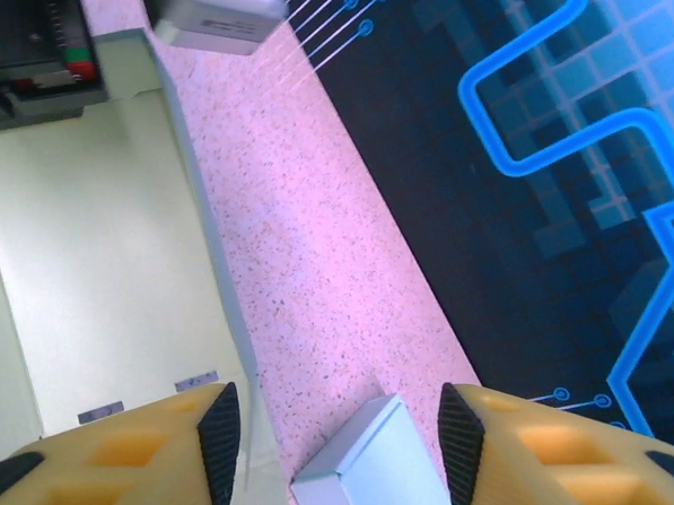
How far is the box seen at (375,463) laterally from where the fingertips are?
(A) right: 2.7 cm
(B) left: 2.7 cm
(A) right: 2.7 cm
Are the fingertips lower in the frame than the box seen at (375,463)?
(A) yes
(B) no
(B) no
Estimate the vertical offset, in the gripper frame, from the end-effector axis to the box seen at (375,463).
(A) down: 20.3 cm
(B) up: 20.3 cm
(A) down: 20.3 cm
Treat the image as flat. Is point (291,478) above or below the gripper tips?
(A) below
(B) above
(A) below
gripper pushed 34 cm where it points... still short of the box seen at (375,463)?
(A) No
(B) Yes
(A) No
